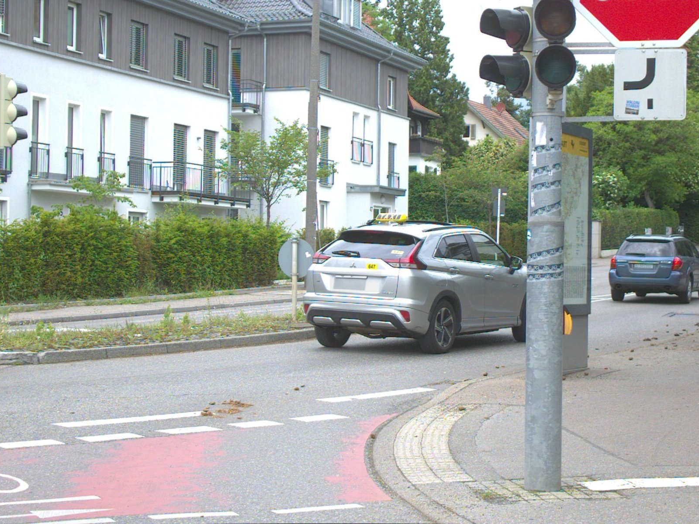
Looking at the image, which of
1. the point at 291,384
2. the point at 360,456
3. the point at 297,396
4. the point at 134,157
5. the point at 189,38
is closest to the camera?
the point at 360,456

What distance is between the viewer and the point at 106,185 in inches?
1549

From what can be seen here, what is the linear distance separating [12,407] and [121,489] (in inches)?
163

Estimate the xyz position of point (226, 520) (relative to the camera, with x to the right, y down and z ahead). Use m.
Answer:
(-0.68, 1.42, 8.25)

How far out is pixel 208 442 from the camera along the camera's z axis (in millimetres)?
11067

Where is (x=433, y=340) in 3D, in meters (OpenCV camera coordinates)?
(1.03, 0.97, 18.48)

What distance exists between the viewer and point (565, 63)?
340 inches

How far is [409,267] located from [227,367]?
2.89 metres

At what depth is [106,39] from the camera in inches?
1790

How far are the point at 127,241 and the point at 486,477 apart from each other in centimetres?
2548

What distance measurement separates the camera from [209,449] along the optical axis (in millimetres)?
10884

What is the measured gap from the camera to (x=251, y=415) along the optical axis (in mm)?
12798

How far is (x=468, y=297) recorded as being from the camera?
19.2m

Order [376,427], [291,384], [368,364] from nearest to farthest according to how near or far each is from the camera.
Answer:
1. [376,427]
2. [291,384]
3. [368,364]

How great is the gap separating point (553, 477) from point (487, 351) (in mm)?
10871

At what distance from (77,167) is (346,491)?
118ft

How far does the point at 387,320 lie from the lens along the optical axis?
1786 centimetres

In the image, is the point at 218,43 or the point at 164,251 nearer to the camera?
the point at 164,251

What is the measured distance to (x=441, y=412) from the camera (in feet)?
42.9

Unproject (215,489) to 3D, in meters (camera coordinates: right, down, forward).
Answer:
(-0.83, 1.40, 9.27)

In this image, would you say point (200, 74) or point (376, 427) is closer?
point (376, 427)

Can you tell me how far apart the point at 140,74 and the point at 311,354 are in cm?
2986

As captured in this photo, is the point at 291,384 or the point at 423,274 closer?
the point at 291,384
